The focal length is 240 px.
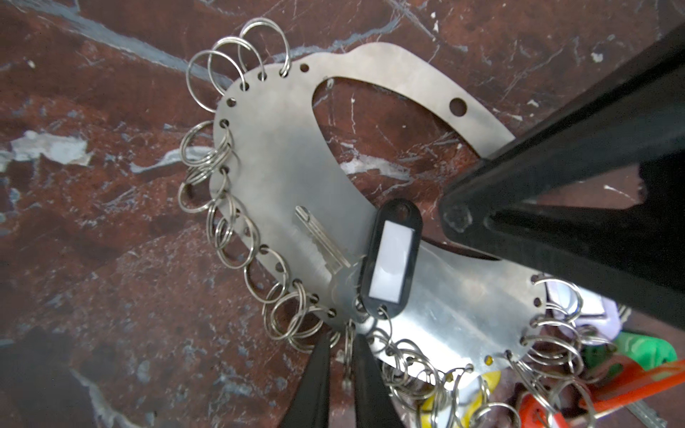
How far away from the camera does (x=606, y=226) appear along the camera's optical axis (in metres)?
0.075

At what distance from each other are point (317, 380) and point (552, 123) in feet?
0.329

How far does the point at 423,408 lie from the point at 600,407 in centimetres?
7.2

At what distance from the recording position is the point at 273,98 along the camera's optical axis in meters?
0.110

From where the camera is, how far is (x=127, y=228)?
0.107 metres

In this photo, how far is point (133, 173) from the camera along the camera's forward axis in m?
0.108

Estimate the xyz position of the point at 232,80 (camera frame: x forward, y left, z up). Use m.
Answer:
(0.112, 0.051, 0.058)

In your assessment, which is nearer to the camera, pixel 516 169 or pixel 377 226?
pixel 516 169

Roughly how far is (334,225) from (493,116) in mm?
94

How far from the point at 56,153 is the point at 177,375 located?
0.348 ft

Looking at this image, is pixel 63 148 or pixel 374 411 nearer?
pixel 374 411

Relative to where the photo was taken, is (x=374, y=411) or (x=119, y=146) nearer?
(x=374, y=411)

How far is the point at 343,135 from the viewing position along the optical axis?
4.49 inches

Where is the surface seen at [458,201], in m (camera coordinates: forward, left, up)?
(0.079, -0.039, 0.004)

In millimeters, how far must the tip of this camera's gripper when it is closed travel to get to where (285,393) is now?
38

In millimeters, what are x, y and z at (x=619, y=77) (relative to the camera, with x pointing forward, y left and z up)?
(66, -76, 35)

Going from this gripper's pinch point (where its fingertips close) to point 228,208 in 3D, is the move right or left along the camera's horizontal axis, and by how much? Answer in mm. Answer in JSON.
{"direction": "left", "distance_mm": 50}

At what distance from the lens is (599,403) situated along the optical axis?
0.333 ft

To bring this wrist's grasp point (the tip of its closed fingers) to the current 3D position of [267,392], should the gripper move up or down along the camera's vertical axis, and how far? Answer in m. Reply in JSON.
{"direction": "down", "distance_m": 0.024}

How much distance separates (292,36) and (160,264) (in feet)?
0.380

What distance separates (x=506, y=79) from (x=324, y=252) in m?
0.121

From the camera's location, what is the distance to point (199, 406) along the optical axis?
106 mm

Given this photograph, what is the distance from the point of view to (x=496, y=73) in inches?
4.72

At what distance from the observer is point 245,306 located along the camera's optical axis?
0.109m

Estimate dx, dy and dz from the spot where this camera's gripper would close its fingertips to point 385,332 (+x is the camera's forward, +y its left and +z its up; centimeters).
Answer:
(1.2, -2.0, 0.2)
